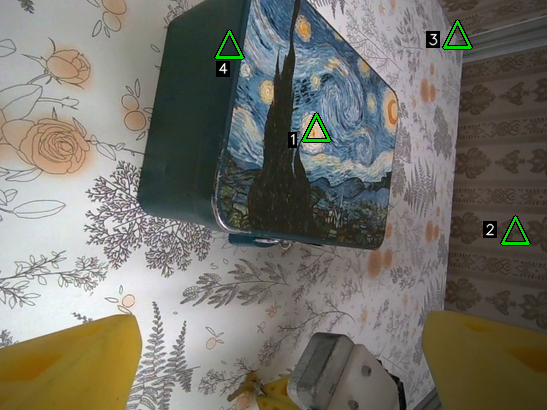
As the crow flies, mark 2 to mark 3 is 41.9 centimetres.
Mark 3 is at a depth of 68.4 centimetres.
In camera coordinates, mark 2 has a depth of 65.2 centimetres.
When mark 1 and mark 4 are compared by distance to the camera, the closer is mark 4.
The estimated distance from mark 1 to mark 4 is 6.6 centimetres.
